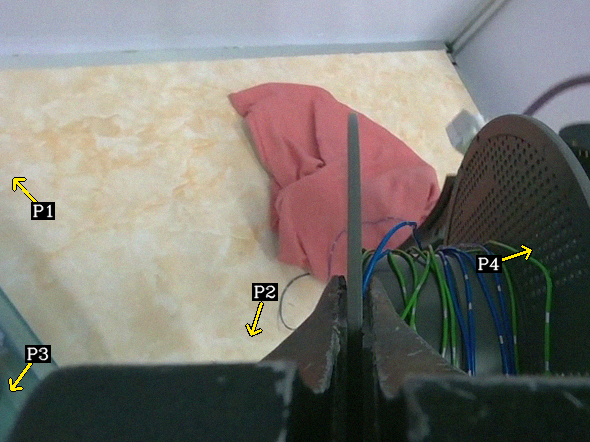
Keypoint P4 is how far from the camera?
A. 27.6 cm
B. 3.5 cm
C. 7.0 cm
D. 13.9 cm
D

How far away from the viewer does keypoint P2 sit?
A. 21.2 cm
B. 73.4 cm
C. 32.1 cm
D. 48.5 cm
D

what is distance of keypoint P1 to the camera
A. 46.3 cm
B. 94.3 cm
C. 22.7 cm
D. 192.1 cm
A

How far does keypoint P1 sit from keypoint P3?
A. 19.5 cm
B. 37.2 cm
A

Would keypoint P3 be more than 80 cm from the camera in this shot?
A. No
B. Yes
A

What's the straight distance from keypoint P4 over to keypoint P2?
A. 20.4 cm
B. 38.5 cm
B

